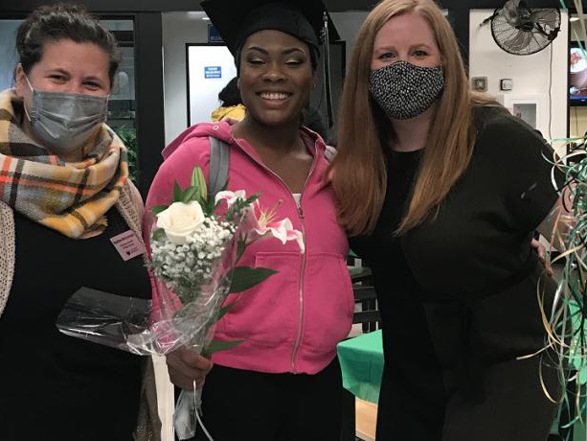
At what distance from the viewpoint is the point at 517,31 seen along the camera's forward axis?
6583mm

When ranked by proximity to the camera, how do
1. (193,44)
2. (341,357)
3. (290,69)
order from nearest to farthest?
(290,69), (341,357), (193,44)

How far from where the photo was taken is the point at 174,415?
182 centimetres

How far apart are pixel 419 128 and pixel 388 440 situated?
0.81 metres

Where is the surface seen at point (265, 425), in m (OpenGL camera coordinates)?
(-0.07, -0.51, -1.96)

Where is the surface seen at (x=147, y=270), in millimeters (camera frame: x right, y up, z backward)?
(-338, -117, -1821)

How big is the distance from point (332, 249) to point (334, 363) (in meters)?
0.31

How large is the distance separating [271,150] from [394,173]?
0.34 metres

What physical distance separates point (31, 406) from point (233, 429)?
53 centimetres

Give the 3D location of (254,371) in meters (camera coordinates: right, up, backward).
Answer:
(-0.10, -0.38, -1.96)

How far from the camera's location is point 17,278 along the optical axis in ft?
5.35

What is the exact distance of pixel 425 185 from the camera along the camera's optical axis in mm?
1876

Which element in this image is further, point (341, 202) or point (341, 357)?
point (341, 357)

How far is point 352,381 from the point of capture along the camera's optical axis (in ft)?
9.31

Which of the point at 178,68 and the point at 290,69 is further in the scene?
the point at 178,68

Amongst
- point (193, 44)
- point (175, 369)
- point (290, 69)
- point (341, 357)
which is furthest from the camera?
point (193, 44)

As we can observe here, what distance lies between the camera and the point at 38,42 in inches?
68.1

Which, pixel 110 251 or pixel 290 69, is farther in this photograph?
pixel 290 69

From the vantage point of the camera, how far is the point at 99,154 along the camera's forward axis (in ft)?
6.10

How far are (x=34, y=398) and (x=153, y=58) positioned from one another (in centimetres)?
551

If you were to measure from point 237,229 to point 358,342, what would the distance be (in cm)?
136

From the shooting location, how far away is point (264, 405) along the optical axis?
6.44 feet

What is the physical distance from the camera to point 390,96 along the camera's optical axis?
76.8 inches
